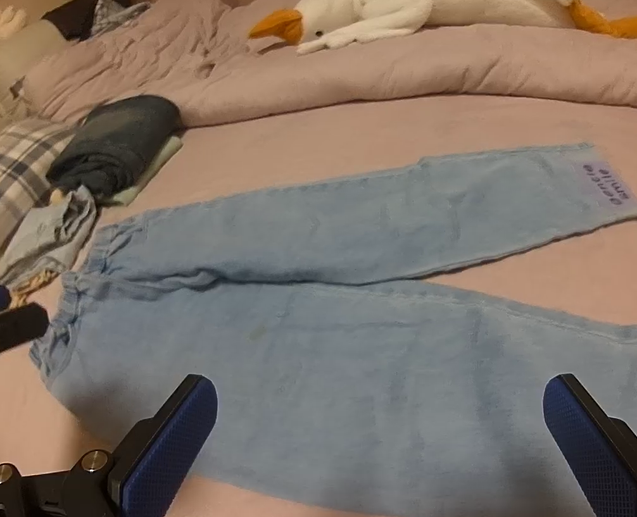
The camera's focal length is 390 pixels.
Q1. More than 35 in between the camera and the surface at <263, 90>? (yes/no)
A1. No

Q2. quick q: the surface at <561, 185> under 20 in from the cam? (yes/no)
A2. Yes

Q3. how far between the surface at <470, 83> and the surface at <263, 90>
A3. 12.7 in

Q4. Depth of the surface at <527, 28> from the viewer?
A4. 19.2 in

Q5. How far off is the surface at <50, 250> from whoever took this picture?
A5. 17.9 in

